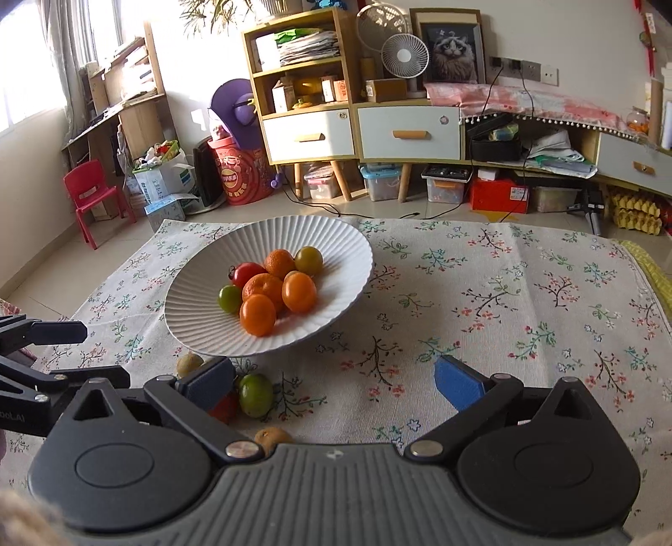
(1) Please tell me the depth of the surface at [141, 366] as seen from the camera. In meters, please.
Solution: Roughly 0.275 meters from the viewpoint.
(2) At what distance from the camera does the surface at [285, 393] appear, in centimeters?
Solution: It's 23.2 centimeters away.
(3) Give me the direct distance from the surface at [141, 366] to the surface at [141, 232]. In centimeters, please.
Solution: 152.2 centimeters or so.
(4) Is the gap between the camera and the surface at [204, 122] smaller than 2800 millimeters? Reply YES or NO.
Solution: YES
